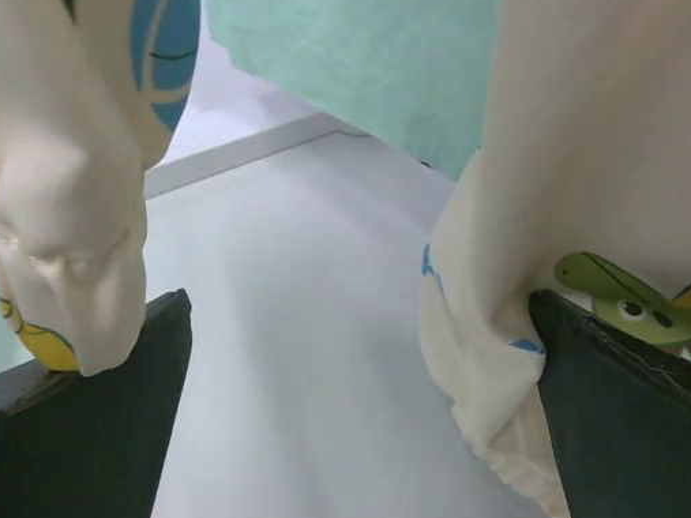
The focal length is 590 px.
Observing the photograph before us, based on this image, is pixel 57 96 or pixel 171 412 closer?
pixel 57 96

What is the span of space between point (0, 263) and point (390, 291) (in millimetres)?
225

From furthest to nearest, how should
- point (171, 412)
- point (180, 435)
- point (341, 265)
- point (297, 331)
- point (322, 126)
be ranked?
1. point (322, 126)
2. point (341, 265)
3. point (297, 331)
4. point (180, 435)
5. point (171, 412)

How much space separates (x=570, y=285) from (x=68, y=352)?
3.96 inches

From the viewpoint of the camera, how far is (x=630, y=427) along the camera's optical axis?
0.092m

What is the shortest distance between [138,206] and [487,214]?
6.3 centimetres

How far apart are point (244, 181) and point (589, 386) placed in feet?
0.815

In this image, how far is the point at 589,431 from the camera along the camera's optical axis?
109mm

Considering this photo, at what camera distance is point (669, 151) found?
0.101m

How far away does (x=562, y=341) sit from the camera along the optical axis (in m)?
0.123

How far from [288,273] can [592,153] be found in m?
0.203

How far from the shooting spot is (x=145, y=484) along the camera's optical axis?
0.121 m

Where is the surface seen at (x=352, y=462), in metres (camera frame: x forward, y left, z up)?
(0.236, -0.003, -0.080)

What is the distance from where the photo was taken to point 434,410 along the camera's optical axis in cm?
25.6

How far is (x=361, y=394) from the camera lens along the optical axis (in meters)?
0.256

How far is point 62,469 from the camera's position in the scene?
89 millimetres

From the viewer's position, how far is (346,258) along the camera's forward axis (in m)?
0.302

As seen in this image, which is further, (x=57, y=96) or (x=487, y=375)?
(x=487, y=375)

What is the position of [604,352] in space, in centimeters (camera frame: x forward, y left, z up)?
(10.2, -4.5, -1.6)

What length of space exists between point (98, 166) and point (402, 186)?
279mm

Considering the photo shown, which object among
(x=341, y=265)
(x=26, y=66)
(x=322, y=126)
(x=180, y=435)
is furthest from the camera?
(x=322, y=126)

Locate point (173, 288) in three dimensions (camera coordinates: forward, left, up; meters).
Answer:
(0.275, 0.079, -0.013)

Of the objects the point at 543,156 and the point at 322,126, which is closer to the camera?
the point at 543,156
